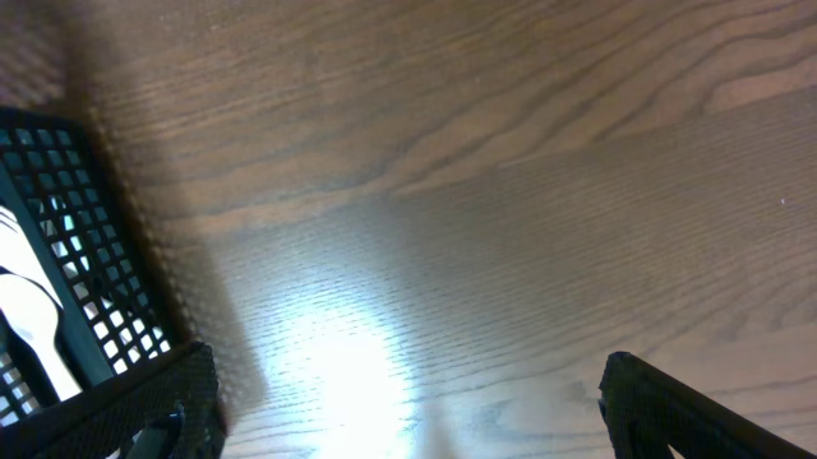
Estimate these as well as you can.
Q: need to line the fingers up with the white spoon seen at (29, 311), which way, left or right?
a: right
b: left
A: b
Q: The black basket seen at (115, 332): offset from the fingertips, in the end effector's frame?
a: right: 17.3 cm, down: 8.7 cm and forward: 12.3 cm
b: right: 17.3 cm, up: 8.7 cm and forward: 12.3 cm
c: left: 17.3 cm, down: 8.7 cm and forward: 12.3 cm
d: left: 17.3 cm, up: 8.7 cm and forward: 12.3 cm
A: c
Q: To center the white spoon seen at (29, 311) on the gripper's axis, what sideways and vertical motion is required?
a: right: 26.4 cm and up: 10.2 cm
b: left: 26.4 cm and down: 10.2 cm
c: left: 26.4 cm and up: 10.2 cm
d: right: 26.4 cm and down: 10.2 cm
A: b
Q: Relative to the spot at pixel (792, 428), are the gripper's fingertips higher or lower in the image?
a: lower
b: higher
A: b
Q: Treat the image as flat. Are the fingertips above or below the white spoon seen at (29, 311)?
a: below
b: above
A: a
